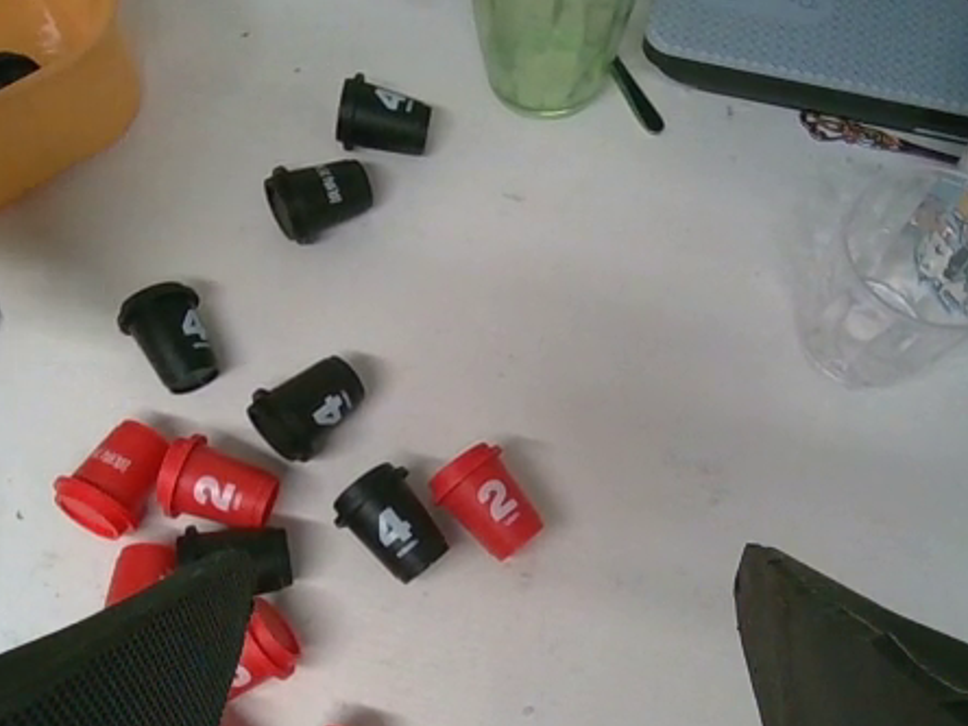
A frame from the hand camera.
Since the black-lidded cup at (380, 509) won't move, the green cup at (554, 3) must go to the left in the image to meet it.
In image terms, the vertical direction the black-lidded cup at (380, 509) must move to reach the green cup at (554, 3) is up.
